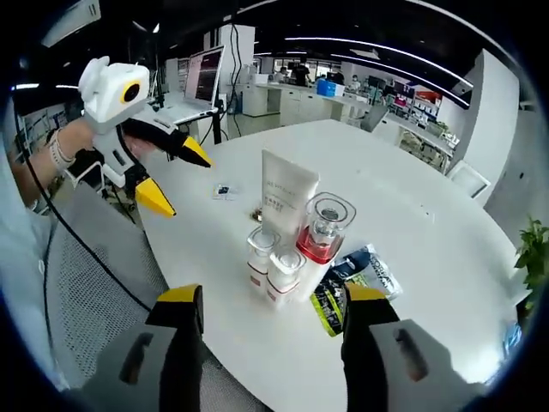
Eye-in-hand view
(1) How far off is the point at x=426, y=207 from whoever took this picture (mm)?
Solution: 422
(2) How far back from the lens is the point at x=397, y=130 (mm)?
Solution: 1708
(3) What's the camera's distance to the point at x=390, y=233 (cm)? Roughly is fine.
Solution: 34
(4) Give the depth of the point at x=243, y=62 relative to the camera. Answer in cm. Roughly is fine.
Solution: 319
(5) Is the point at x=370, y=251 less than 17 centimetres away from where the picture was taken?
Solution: no
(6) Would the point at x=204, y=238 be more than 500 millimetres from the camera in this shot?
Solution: no
